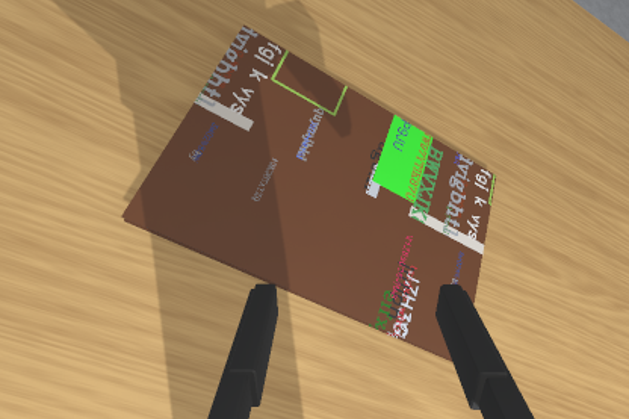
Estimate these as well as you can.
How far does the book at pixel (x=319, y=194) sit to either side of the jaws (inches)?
left 0.7in
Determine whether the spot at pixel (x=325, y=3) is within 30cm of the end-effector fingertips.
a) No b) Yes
b
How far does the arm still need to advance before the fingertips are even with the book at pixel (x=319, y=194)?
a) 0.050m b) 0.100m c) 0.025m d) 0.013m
b
